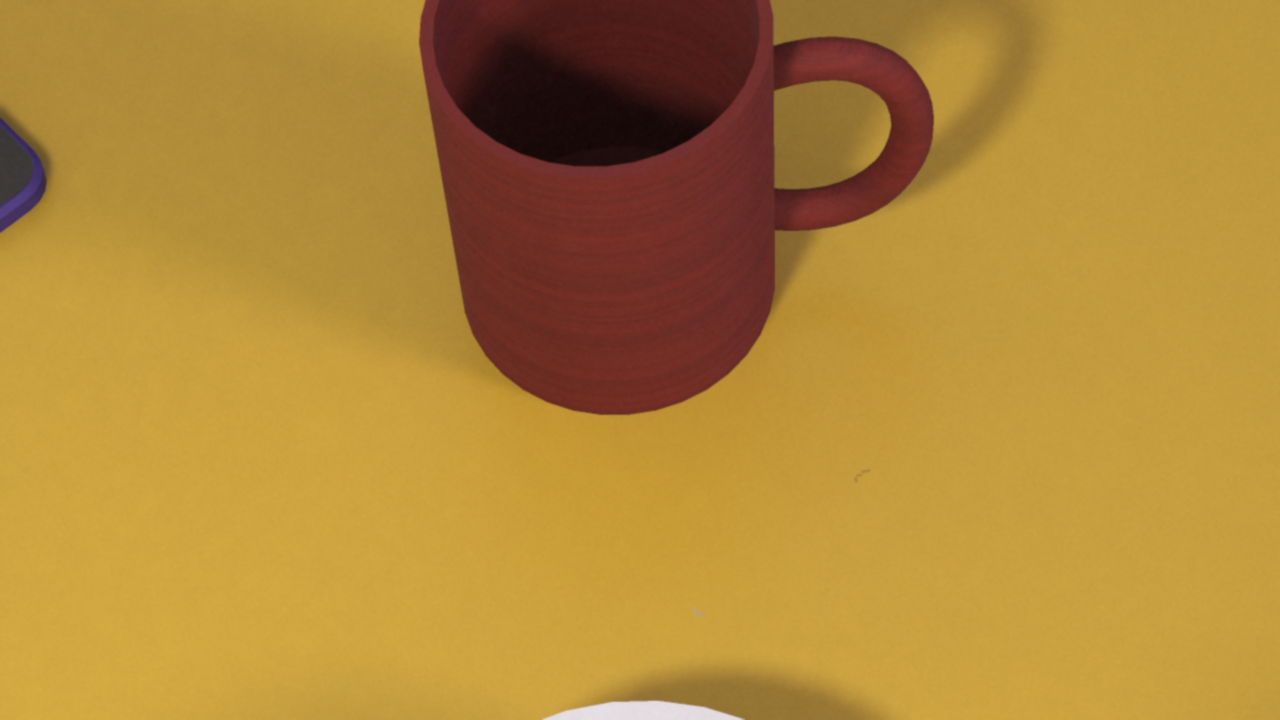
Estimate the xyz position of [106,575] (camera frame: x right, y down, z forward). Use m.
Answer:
(-0.125, 0.050, 0.762)

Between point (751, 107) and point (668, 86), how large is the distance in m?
0.09

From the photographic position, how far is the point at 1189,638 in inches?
29.24

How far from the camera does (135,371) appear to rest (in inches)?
31.03

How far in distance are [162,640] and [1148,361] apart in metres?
0.24

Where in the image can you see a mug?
(652, 233)

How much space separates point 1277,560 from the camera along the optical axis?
75.1 centimetres

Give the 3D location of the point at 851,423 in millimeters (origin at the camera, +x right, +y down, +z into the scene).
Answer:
(50, 15, 773)

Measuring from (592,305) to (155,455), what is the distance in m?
0.12

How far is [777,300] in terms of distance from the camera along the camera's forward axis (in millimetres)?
791

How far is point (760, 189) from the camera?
73.2 cm

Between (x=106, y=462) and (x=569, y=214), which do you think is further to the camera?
(x=106, y=462)

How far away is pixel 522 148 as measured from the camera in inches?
31.31

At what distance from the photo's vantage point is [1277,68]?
81.8 cm

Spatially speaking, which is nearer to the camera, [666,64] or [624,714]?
[624,714]

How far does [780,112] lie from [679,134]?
0.03 m

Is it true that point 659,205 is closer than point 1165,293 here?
Yes

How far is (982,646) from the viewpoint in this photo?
74.4 centimetres
